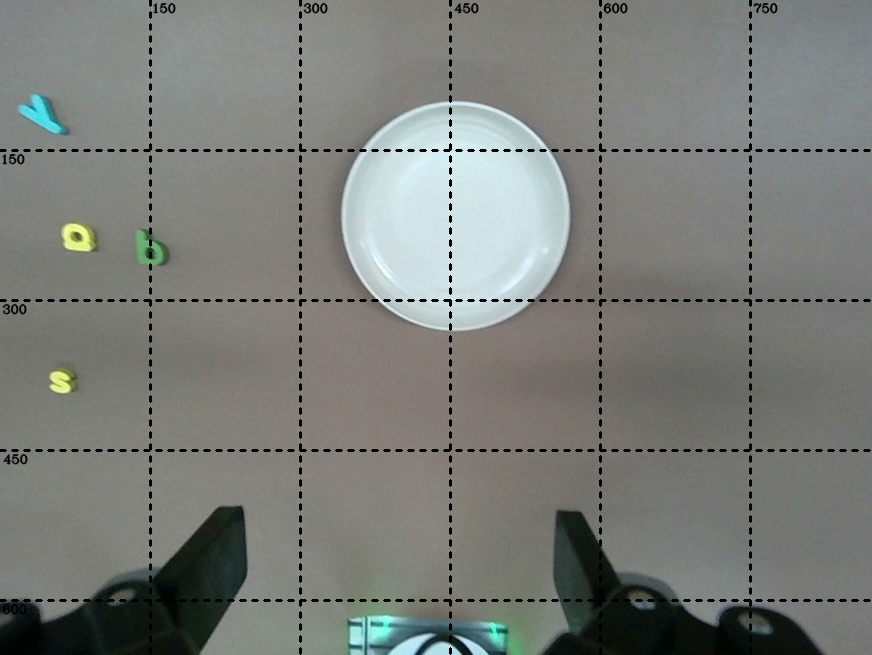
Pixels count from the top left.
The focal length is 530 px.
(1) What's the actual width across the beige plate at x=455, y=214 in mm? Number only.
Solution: 200
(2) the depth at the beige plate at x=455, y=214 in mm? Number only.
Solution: 475
